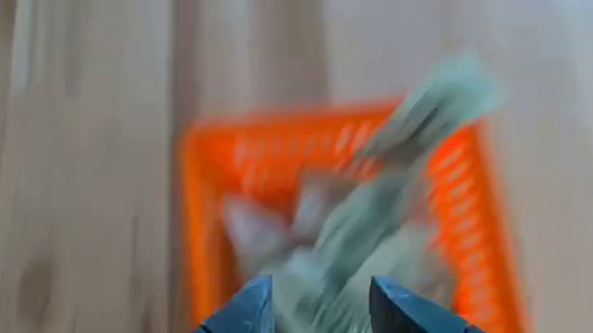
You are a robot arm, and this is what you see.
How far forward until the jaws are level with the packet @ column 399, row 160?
Around 5.9 centimetres.
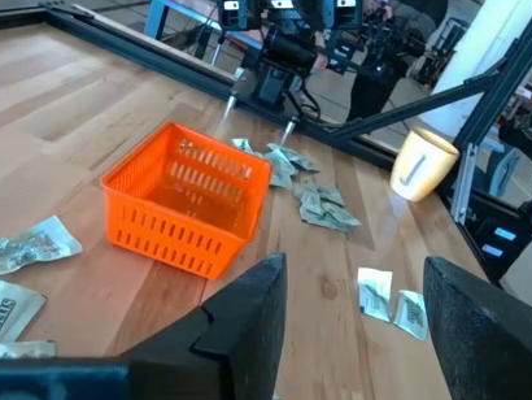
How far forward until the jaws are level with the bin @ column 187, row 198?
Around 30.1 centimetres.
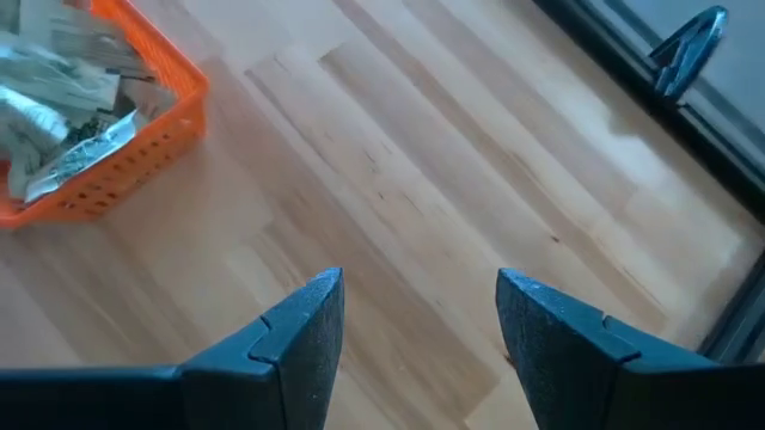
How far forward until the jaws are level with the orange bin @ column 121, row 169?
Around 10.2 centimetres.
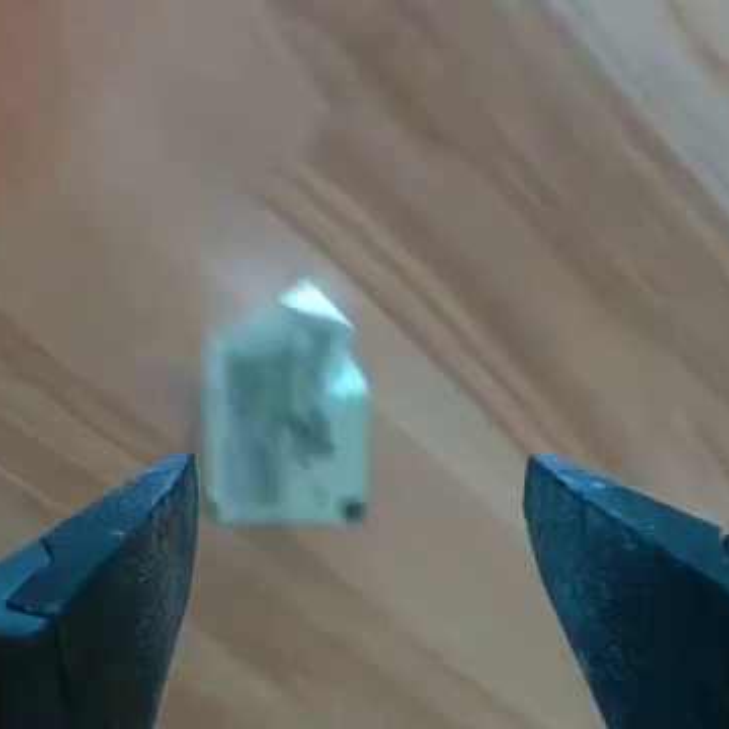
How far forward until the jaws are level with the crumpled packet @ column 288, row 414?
Around 3.5 centimetres.
